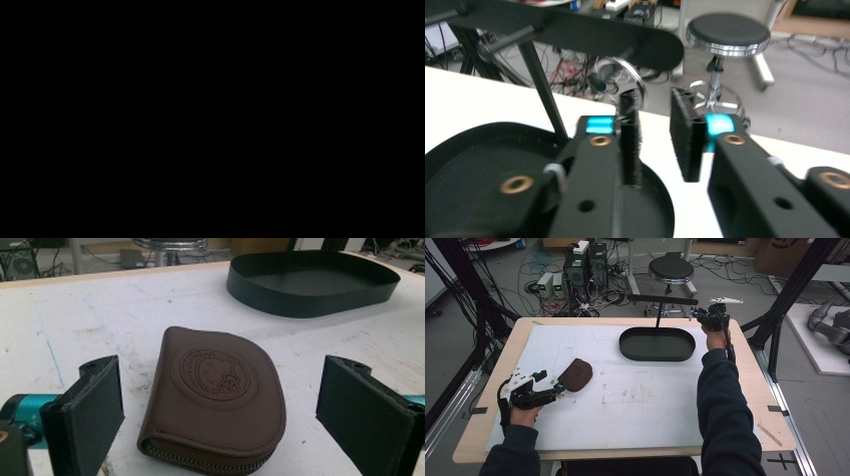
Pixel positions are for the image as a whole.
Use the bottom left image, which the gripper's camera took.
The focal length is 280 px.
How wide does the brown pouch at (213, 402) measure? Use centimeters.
approx. 8.4 centimeters
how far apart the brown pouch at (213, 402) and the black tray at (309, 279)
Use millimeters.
approx. 387 millimeters
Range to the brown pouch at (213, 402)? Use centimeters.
approx. 16.8 centimeters
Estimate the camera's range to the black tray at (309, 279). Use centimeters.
approx. 46.5 centimeters
